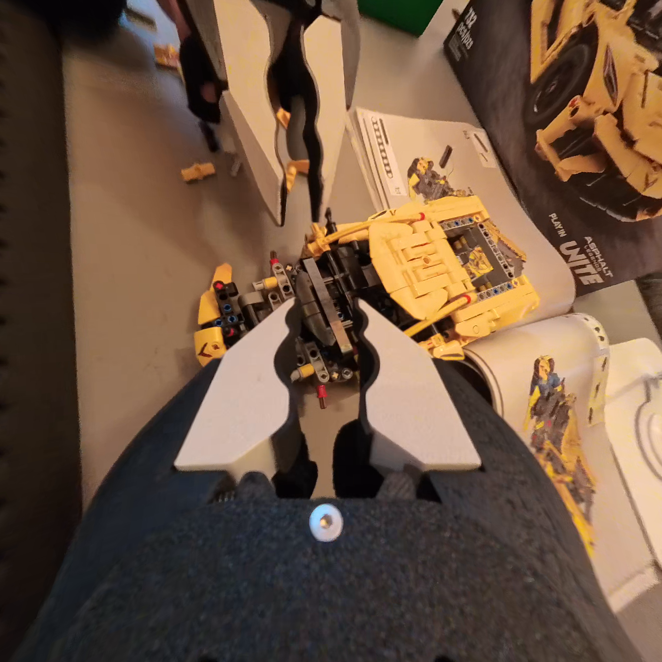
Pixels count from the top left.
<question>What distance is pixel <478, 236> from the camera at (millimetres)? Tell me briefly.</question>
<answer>The depth of pixel <478, 236> is 239 millimetres.</answer>
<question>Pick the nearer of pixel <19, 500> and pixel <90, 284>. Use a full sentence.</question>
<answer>Between pixel <19, 500> and pixel <90, 284>, the lens is nearest to pixel <19, 500>.</answer>
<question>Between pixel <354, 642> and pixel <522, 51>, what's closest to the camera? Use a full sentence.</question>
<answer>When pixel <354, 642> and pixel <522, 51> are compared by distance to the camera, the closer is pixel <354, 642>.</answer>
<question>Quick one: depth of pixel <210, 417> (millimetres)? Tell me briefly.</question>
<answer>In camera coordinates, pixel <210, 417> has a depth of 74 millimetres.</answer>
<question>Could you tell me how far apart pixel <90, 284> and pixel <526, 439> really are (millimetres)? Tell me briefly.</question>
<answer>From pixel <90, 284> to pixel <526, 439> it is 336 millimetres.</answer>
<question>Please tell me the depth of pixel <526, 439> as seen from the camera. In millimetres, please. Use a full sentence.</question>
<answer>Seen from the camera, pixel <526, 439> lies at a depth of 225 millimetres.</answer>
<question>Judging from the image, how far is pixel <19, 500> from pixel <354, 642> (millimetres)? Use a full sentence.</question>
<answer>The real-world distance between pixel <19, 500> and pixel <354, 642> is approximately 177 millimetres.</answer>
